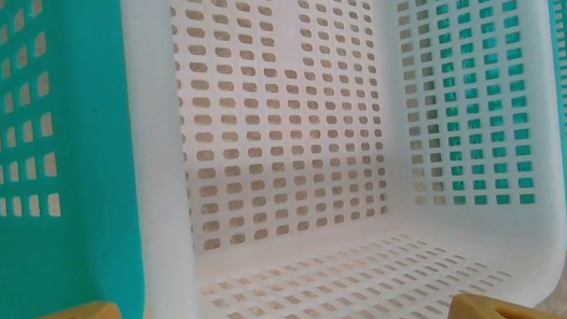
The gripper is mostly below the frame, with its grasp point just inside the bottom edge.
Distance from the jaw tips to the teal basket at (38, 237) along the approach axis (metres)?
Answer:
roughly 0.026 metres
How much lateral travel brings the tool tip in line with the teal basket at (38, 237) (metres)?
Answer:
0.068 metres to the left
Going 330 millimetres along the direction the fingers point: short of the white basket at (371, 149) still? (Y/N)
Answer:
N
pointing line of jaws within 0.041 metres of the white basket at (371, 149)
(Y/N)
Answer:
N
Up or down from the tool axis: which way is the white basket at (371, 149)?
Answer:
down
